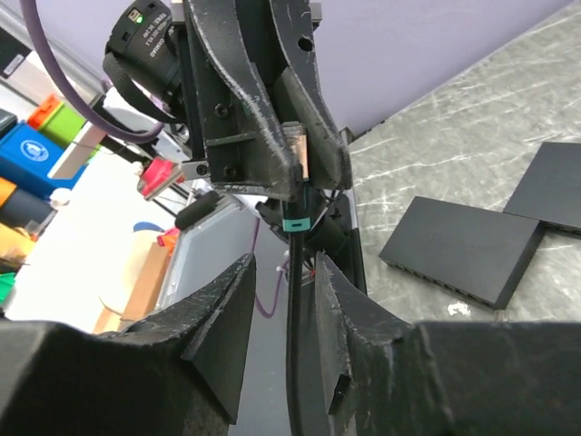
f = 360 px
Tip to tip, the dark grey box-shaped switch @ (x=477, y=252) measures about 0.16 metres.
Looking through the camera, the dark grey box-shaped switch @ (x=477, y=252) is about 0.38 metres away.
